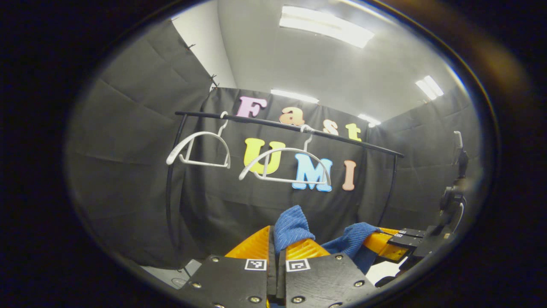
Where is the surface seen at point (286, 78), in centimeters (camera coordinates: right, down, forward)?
(27.9, -178.0, 235.1)

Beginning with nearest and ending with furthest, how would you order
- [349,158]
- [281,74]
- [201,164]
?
1. [201,164]
2. [349,158]
3. [281,74]

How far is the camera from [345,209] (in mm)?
890

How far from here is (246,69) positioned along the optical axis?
7.475 ft

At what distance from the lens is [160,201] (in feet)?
2.40

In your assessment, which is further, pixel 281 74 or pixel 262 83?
pixel 262 83

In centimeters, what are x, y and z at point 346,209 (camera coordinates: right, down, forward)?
(58.0, 48.1, 88.9)

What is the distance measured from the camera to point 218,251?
2.455 ft

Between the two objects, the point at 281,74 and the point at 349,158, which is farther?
the point at 281,74

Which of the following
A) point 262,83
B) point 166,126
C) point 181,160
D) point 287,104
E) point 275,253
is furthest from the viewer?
point 262,83

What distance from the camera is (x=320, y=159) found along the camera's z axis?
3.360ft

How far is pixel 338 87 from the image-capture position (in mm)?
2113

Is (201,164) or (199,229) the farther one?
(199,229)

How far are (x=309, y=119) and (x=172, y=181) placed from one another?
131.8 cm

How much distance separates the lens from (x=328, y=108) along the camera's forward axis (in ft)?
4.01

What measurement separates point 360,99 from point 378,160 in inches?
73.84

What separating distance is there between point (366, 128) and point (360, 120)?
112mm

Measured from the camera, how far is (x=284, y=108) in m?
1.29

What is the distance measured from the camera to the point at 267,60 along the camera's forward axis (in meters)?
1.95

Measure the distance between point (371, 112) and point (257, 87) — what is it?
8.938 ft

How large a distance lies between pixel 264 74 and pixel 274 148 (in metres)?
2.25

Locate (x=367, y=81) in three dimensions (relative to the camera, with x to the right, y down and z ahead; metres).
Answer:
(1.646, -1.463, 1.606)

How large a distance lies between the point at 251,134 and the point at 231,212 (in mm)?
712
